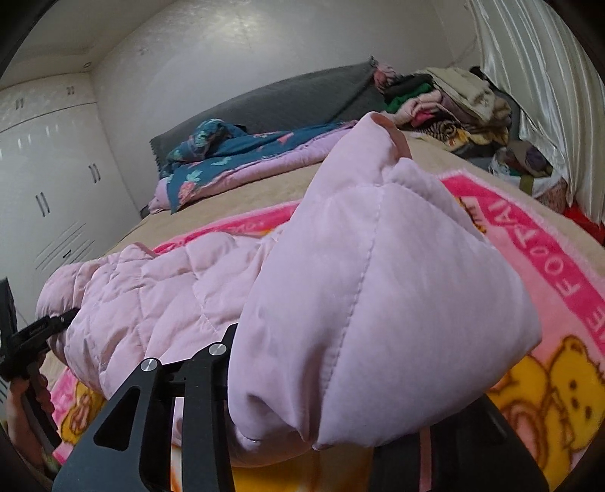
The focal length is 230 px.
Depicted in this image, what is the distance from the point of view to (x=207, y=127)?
48.28 inches

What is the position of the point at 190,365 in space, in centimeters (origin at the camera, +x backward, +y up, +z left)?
(-6.4, -3.9, 3.7)

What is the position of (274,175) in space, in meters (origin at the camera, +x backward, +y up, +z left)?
(-1.107, 0.358, 0.131)

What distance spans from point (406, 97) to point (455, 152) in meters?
0.484

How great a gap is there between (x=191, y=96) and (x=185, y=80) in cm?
20.0

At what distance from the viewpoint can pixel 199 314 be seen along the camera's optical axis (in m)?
0.126

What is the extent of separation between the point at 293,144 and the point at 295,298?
1.214 meters

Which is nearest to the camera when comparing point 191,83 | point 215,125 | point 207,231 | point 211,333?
point 211,333

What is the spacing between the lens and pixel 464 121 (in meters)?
1.051

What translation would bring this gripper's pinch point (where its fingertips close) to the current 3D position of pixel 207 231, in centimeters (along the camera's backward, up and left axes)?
(-51.2, 8.6, 27.4)

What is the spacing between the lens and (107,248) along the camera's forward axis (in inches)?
72.57

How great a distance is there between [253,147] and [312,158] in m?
0.413

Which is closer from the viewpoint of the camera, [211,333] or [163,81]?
[211,333]

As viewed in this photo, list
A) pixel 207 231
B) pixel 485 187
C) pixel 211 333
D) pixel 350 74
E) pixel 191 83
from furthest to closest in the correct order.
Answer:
1. pixel 191 83
2. pixel 350 74
3. pixel 207 231
4. pixel 485 187
5. pixel 211 333

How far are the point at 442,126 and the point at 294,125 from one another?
110.6 centimetres

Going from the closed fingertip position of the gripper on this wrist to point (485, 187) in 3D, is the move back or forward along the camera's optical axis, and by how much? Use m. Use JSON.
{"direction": "forward", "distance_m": 0.264}

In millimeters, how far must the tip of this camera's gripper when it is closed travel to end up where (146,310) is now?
119

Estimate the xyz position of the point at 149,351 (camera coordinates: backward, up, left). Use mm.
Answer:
(-117, -67, 99)

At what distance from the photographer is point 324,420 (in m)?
0.052

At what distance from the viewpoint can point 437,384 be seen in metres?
0.043

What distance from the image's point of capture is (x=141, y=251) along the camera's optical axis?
0.740 ft

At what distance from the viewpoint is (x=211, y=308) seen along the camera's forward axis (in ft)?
0.413

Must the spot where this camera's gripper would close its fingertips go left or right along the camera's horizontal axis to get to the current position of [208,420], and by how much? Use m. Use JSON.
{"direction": "left", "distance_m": 0.024}

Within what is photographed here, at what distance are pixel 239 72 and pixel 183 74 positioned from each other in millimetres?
595

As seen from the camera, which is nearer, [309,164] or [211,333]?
[211,333]

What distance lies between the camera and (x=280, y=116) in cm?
164.8

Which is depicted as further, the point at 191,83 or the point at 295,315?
the point at 191,83
